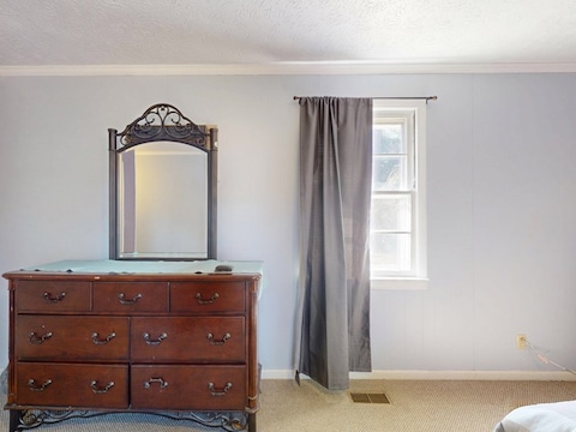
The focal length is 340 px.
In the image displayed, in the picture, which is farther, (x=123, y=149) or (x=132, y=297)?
(x=123, y=149)

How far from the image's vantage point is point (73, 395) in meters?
1.82

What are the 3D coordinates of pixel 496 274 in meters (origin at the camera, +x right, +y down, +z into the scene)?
(1.57, 0.44, 2.67)

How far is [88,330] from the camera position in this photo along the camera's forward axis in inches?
71.6

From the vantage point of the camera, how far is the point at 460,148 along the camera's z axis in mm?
2650

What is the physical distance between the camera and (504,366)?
8.69ft

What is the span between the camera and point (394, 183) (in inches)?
107

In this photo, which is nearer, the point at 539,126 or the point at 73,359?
the point at 73,359

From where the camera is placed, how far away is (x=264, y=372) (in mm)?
2558

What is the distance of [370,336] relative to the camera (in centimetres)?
257

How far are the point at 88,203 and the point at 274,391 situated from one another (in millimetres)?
1960

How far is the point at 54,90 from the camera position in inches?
98.5

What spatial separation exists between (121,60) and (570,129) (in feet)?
11.1

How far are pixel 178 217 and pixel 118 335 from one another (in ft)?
2.96

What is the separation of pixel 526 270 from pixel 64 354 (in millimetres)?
3175

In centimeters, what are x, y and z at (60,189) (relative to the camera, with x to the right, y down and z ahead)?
(-174, -21, 250)

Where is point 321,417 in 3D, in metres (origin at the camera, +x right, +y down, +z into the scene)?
(0.20, 1.25, 2.12)

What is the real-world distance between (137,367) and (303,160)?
1703 mm

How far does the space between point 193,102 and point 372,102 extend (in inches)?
52.7

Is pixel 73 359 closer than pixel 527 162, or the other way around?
pixel 73 359

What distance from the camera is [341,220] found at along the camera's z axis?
244 centimetres
